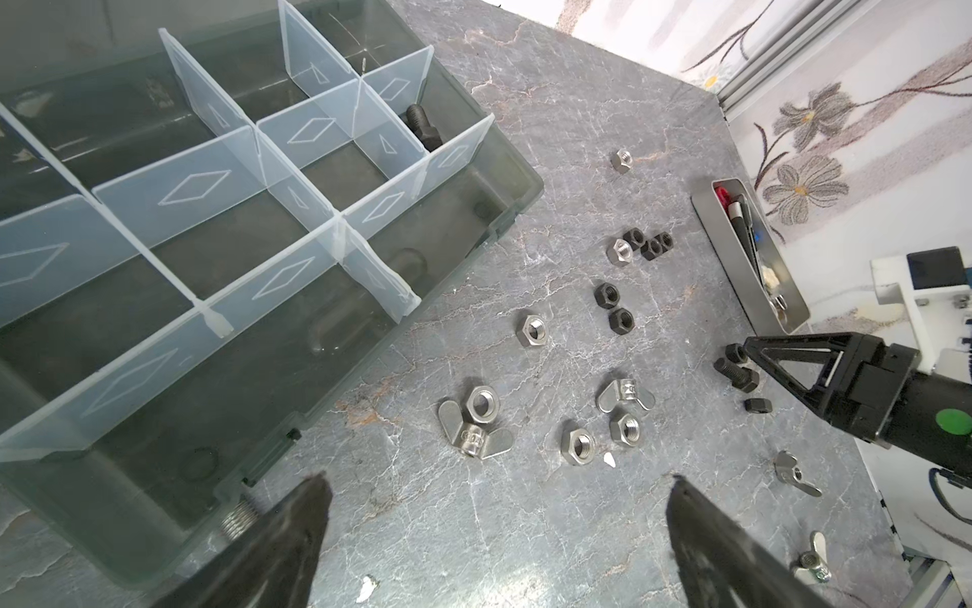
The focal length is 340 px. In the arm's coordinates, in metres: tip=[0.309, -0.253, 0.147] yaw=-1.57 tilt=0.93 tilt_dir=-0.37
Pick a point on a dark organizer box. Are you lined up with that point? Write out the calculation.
Dark organizer box: pixel (474, 174)
Going straight down, the gripper lands at: (395, 467)
Gap right in the picture ≈ 0.045 m
Gap up in the picture ≈ 0.223 m
Picture right, in the arm's axes = (cos(yaw), sin(yaw)) = (cos(-1.57), sin(-1.57)) = (0.001, -1.000)
Picture up, in the arm's axes = (-sin(yaw), cos(yaw)) = (1.000, 0.001)
Move = gap right × picture right + gap up × picture up = 0.045 × (0.001, -1.000) + 0.223 × (1.000, 0.001) = (0.223, -0.045) m
New position = tip + move = (0.309, -0.253) + (0.223, -0.045) = (0.532, -0.298) m
Distance to move = √(0.223² + (-0.045)²) = 0.227 m
Lined up (within 0.02 m)? 0.227 ≥ 0.02, so no
